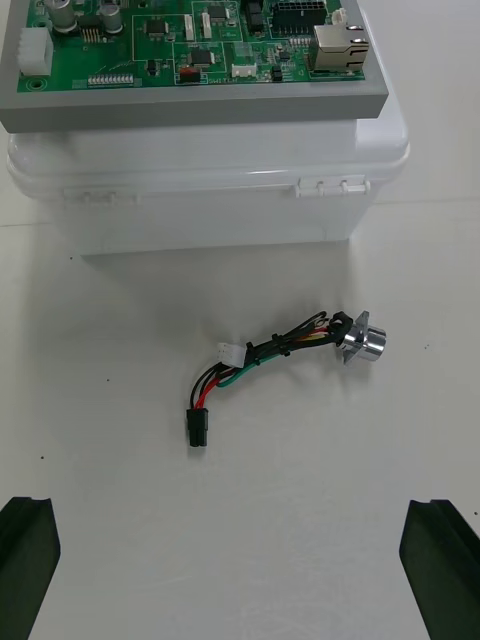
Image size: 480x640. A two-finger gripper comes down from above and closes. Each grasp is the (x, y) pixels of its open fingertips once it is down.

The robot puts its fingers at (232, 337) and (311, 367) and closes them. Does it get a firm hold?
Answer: No

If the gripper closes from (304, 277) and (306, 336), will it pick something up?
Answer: No

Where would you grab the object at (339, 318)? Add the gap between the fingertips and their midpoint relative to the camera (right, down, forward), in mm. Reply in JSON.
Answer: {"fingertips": [[254, 327], [279, 375]], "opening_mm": 42, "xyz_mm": [25, 23, 302]}

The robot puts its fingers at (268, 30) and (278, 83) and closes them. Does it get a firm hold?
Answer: No

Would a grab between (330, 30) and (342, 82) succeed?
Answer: Yes

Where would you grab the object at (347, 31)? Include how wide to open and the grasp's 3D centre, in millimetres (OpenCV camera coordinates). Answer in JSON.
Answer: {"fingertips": [[276, 62], [392, 47]], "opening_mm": 63, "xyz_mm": [52, -136, 199]}

